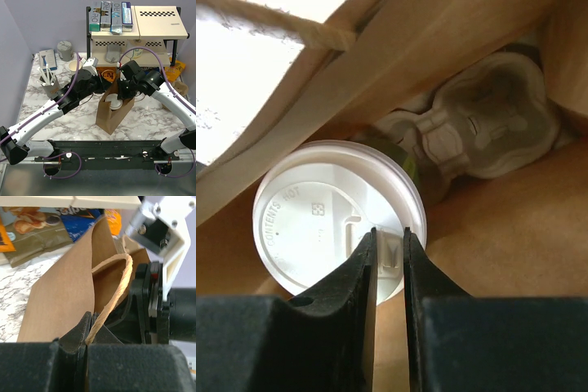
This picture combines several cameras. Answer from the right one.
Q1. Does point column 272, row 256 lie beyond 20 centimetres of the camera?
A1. No

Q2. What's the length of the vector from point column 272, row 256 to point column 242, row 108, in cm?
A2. Approx. 31.0 centimetres

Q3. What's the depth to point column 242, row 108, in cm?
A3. Approx. 41.0 centimetres

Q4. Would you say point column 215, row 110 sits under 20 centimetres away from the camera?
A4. No

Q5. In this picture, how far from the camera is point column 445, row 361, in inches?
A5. Approx. 1.2 inches

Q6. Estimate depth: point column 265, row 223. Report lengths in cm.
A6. Approx. 16.0 centimetres

